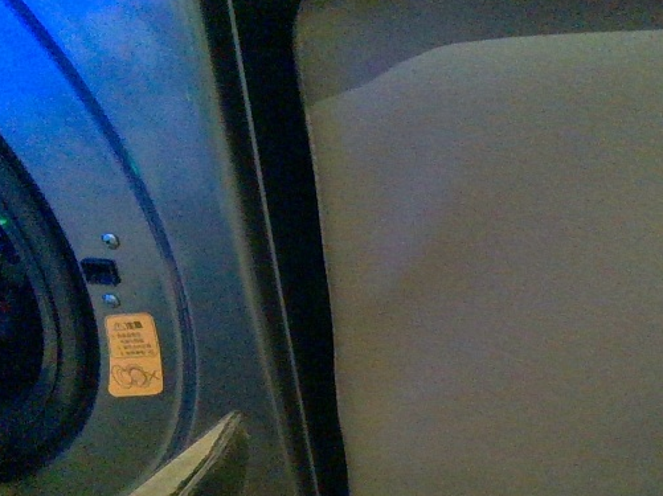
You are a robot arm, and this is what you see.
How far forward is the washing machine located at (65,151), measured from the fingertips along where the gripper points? 0.180 metres
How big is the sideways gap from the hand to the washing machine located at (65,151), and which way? 0.177 metres left
